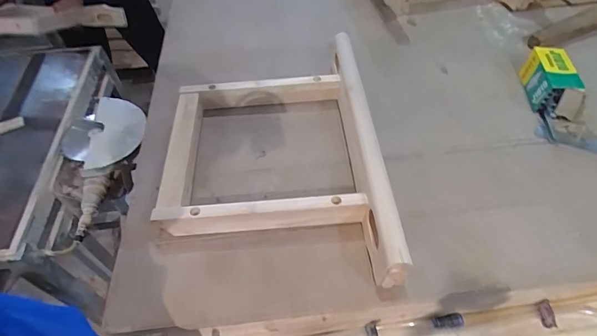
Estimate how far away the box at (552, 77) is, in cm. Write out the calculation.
Edge pixels: (556, 47), (556, 115)
Real span ≈ 12.5 cm
Span in pixels = 115 − 47 = 68 px
Focal length ≈ 370 px
Depth = focal length × real span / span in pixels = 370 × 12.5 / 68 = 68.0 cm
